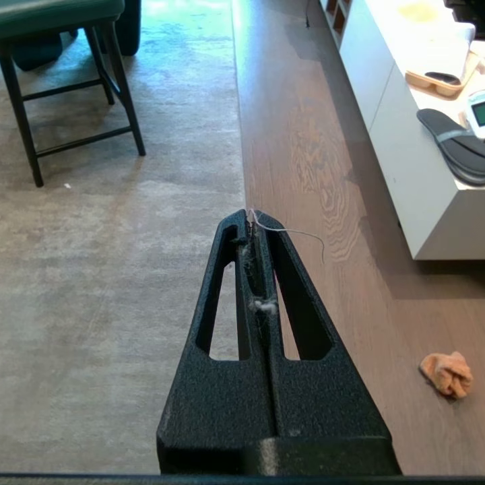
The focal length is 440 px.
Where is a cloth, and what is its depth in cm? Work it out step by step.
Location: (446, 374)
Edge pixels: (433, 387), (465, 358)
Apparent size = √((465 − 433)² + (387 − 358)²) = 43 px
Real size ≈ 11.0 cm
Distance = focal length × real size ÷ apparent size = 440 × 11.0 ÷ 43 = 112.6 cm
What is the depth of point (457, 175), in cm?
106.8
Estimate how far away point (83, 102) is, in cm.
190.5
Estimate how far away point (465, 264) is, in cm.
141.1
